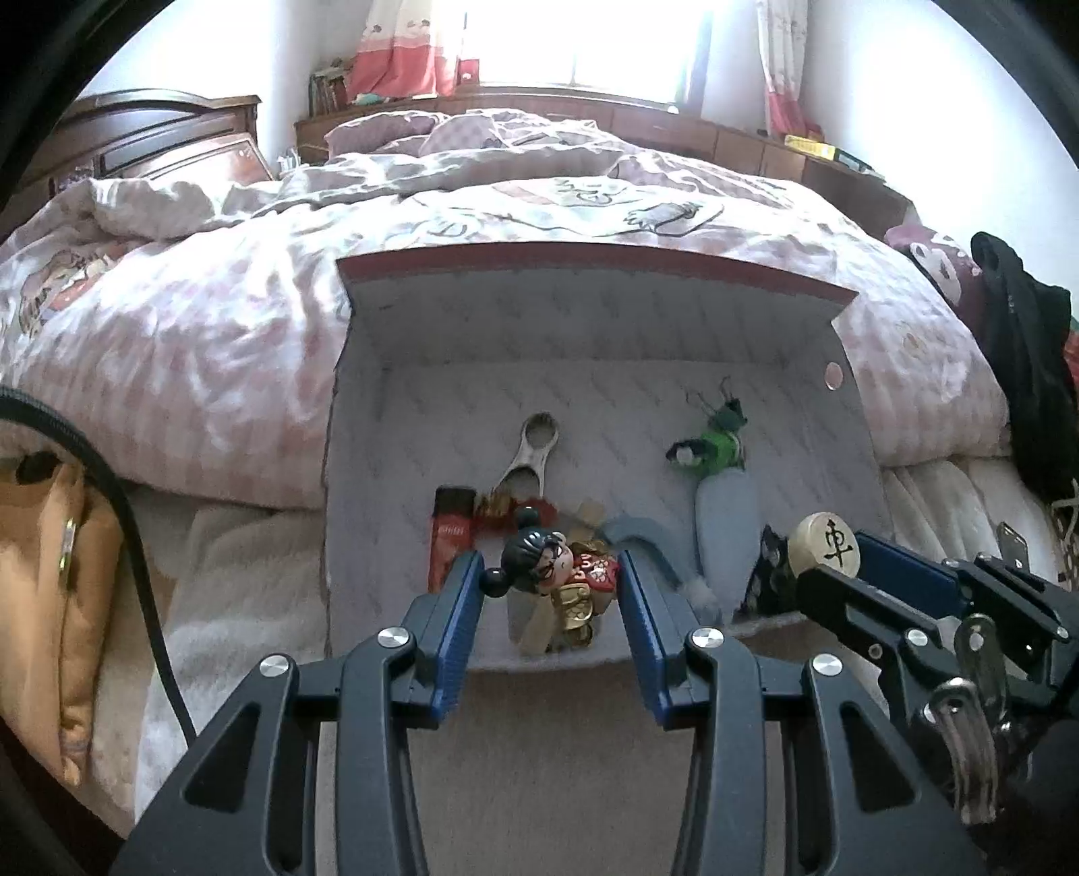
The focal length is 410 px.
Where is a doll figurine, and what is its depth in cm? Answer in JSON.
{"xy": [578, 579], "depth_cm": 11.3}
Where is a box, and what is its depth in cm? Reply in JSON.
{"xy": [470, 339], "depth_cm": 21.8}
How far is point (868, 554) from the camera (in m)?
0.120
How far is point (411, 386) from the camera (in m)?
0.228
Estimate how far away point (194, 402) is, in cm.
18.9
